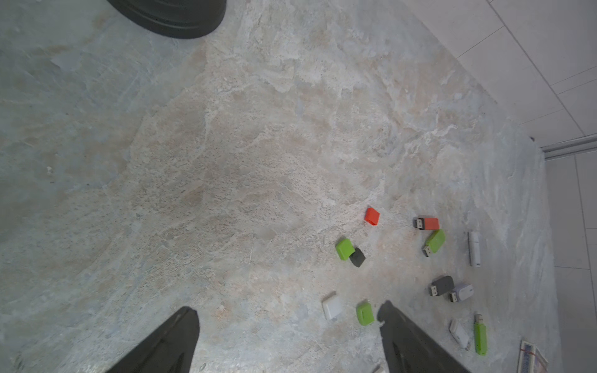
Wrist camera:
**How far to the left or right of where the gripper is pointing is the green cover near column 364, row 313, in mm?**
right 83 millimetres

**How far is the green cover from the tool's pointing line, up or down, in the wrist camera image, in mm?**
down 127 millimetres

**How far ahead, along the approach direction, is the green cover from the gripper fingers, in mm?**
about 90 millimetres

